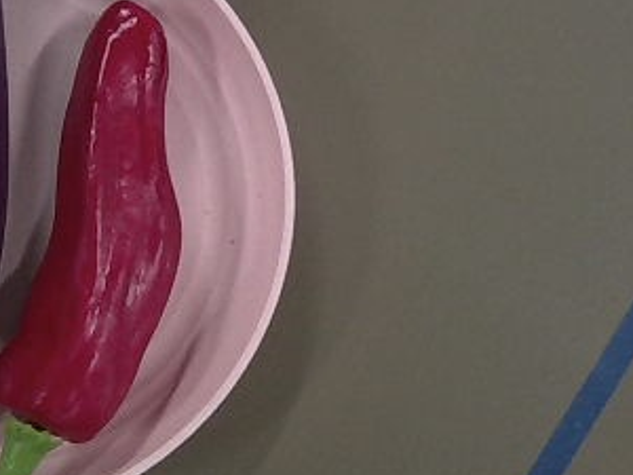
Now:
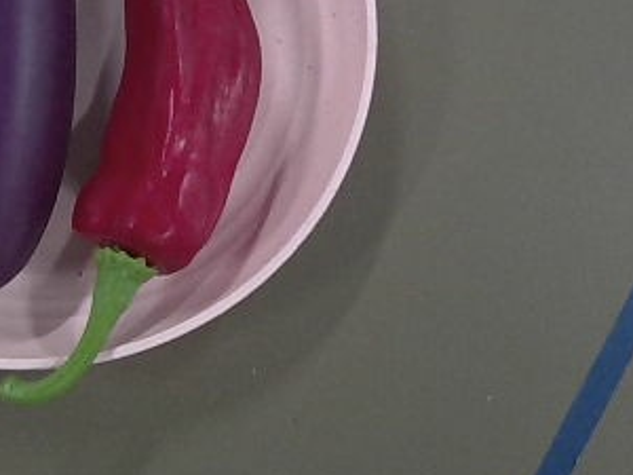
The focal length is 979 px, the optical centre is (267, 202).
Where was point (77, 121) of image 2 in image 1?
[3, 280]
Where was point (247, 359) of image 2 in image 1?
out of view
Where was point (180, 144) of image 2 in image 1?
[91, 328]
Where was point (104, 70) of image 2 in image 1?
[35, 231]
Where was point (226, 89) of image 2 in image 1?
[142, 273]
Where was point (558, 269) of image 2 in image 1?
[456, 450]
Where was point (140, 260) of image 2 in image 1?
[45, 433]
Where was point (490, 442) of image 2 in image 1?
out of view
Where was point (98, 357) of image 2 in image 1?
out of view
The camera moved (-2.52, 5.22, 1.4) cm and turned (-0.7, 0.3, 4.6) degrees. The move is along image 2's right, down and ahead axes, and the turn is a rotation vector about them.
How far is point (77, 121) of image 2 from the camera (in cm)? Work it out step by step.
Same point in image 1: (3, 280)
Lens distortion: small
Corrected for the turn = (3, 280) rotated by (0.7, -0.3, -4.6) degrees = (4, 289)
Parallax in y = 289 - 121 = 168 px
Pixels from centre = 289 - 202 = 87 px
Depth = (focal length * move down - pixels from centre * move ahead) / parallax = (979 * 5.22 - 87 * 1.4) / 168 = (5110.38 - 121.8) / 168 = 4988.58 / 168 = 29.7 cm
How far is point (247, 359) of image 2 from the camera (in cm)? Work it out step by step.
Same point in image 1: out of view, so can't triangulate
Depth by eye ~ 30.4 cm
